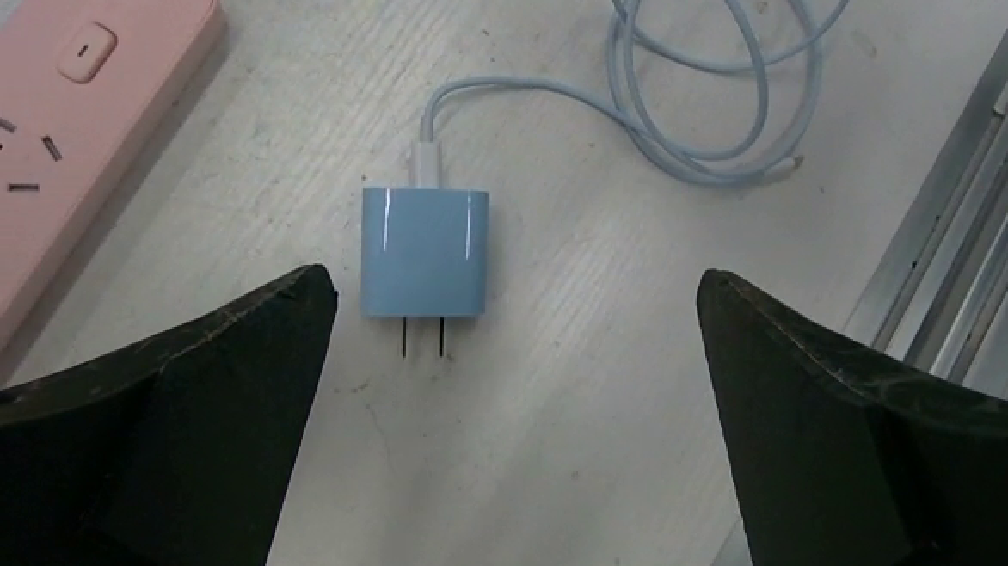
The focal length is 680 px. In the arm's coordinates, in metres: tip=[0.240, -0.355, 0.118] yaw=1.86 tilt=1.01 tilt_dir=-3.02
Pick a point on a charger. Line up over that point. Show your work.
Charger: at (425, 233)
Going straight down, the gripper lands at: (466, 282)
Offset right in the picture: about -0.014 m
Offset up in the picture: about 0.016 m
Picture right, in the arm's axes = (cos(yaw), sin(yaw)) = (cos(1.86), sin(1.86)) = (-0.285, 0.958)
Picture up, in the arm's axes = (-sin(yaw), cos(yaw)) = (-0.958, -0.285)
Move = offset right * picture right + offset up * picture up = -0.014 * (-0.285, 0.958) + 0.016 * (-0.958, -0.285) = (-0.011, -0.018) m
Target = tip + move = (0.240, -0.355) + (-0.011, -0.018) = (0.229, -0.373) m
Distance to move = sqrt((-0.011)^2 + (-0.018)^2) = 0.021 m
Lined up before the move (within 0.02 m)? 0.021 >= 0.02, so no
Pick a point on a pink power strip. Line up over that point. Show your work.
Pink power strip: at (100, 47)
Going straight down, the gripper lands at: (466, 282)
Offset right in the picture: about -0.111 m
Offset up in the picture: about 0.069 m
Picture right, in the arm's axes = (cos(yaw), sin(yaw)) = (cos(1.86), sin(1.86)) = (-0.285, 0.958)
Picture up, in the arm's axes = (-sin(yaw), cos(yaw)) = (-0.958, -0.285)
Move = offset right * picture right + offset up * picture up = -0.111 * (-0.285, 0.958) + 0.069 * (-0.958, -0.285) = (-0.034, -0.126) m
Target = tip + move = (0.240, -0.355) + (-0.034, -0.126) = (0.206, -0.481) m
Distance to move = sqrt((-0.034)^2 + (-0.126)^2) = 0.131 m
Lined up before the move (within 0.02 m)? 0.131 >= 0.02, so no
